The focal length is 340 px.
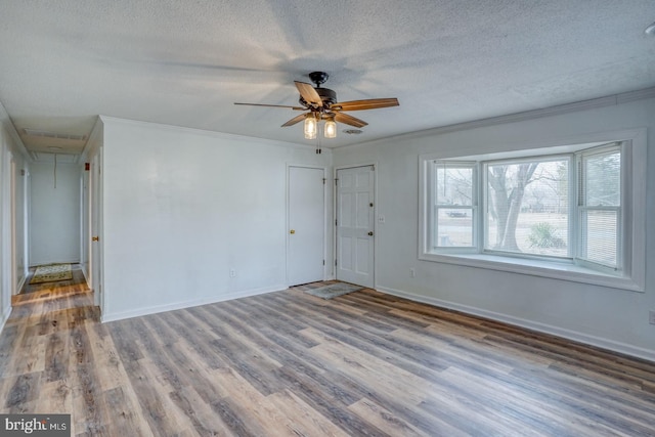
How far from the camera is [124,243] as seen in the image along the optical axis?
4.13 m

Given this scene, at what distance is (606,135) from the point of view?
10.7ft

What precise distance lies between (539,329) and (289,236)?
366cm

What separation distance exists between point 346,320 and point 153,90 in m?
3.14

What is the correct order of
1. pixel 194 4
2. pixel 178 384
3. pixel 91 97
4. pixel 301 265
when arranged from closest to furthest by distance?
1. pixel 194 4
2. pixel 178 384
3. pixel 91 97
4. pixel 301 265

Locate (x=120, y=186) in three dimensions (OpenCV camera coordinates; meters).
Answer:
(-2.49, -0.38, 4.09)

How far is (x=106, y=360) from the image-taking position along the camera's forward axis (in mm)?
3004

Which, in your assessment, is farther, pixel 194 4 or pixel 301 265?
pixel 301 265

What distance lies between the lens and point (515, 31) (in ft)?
6.78

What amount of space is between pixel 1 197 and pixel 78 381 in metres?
2.58

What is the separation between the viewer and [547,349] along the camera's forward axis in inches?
128

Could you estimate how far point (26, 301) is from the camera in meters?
4.86

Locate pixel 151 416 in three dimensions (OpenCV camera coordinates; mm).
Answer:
(-1138, 1280, 2213)

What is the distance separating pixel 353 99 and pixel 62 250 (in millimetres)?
8196

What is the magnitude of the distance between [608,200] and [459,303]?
199 cm

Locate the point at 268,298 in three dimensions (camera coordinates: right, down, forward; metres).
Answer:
(-0.87, 1.18, 5.06)

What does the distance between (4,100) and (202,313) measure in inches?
118

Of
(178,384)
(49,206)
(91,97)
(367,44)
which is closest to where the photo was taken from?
(367,44)

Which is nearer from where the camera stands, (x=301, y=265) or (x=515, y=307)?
(x=515, y=307)

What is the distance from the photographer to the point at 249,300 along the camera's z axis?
4.95 metres

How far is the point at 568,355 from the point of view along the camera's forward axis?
10.3 feet

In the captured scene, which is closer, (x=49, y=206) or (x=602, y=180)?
(x=602, y=180)

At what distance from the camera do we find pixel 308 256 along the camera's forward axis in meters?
5.97
